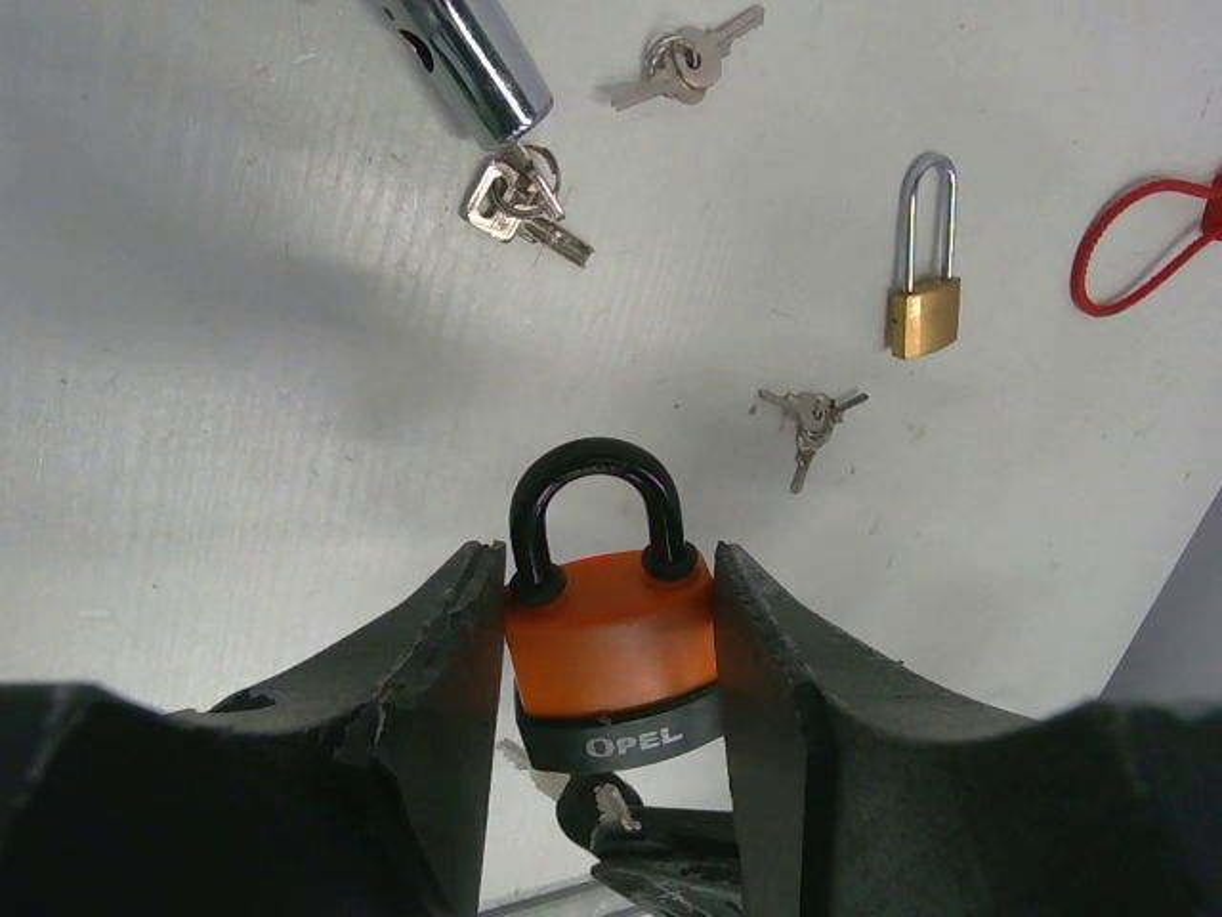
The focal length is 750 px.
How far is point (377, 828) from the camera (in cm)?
6.7
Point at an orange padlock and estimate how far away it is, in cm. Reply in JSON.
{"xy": [608, 635], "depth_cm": 14.1}
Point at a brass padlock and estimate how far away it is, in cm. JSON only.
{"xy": [923, 304], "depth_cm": 28.4}
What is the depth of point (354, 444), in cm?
20.6
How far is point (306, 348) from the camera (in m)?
0.189
